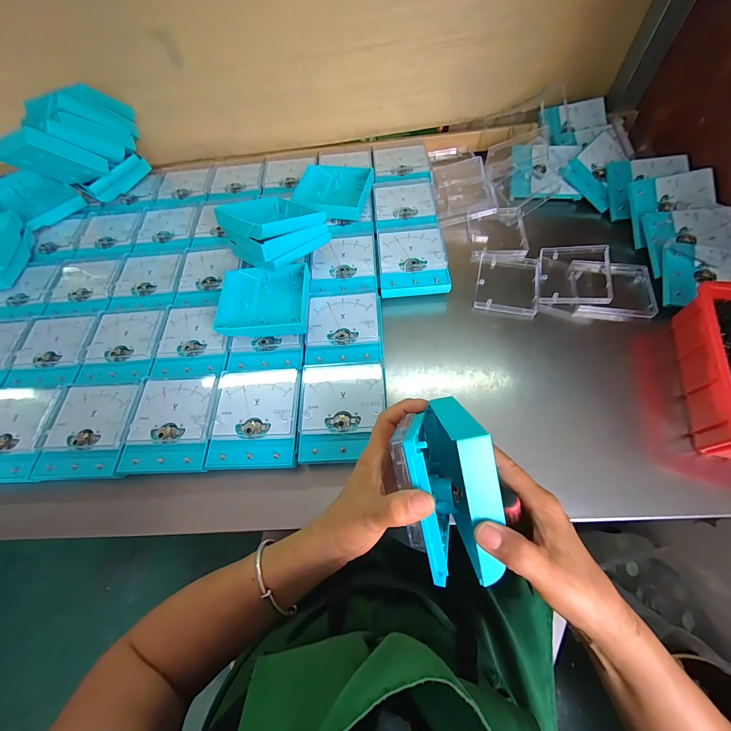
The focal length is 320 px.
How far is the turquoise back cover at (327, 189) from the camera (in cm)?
52.5
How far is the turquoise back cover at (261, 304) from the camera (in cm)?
43.3
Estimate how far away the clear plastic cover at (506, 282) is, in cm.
46.7
